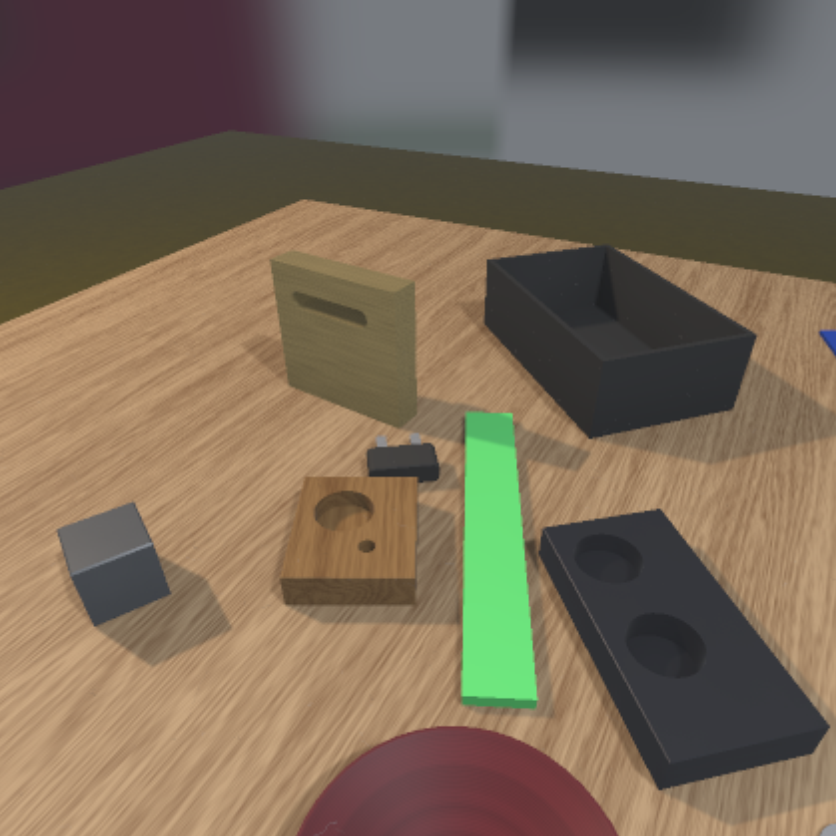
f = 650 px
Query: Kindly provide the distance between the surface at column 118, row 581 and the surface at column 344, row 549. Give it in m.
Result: 0.107 metres
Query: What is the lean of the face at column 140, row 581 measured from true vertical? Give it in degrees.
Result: 0°
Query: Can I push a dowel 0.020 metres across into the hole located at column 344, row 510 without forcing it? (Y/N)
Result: Y
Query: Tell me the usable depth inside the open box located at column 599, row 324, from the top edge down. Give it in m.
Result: 0.054 metres
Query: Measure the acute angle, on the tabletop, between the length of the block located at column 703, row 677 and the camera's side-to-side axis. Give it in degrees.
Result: 78°
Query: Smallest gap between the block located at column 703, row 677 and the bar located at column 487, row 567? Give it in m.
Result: 0.008 metres
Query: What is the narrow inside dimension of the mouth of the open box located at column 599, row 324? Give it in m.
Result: 0.105 metres
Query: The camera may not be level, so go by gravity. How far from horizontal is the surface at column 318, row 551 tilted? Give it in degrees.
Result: 0°
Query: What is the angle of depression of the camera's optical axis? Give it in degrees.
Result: 33°
